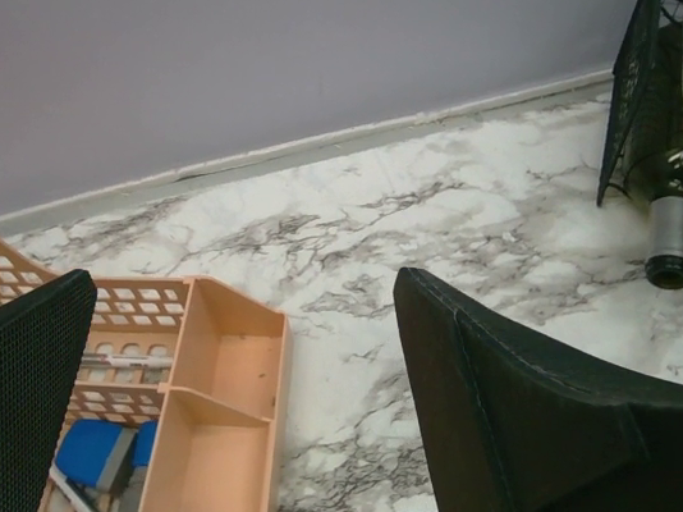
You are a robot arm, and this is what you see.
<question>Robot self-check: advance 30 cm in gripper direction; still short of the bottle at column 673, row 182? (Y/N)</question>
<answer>N</answer>
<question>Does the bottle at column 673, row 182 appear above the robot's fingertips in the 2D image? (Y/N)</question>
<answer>Y</answer>
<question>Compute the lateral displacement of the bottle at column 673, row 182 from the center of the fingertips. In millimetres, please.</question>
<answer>319 mm to the right</answer>
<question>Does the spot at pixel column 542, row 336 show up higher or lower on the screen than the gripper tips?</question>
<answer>lower</answer>
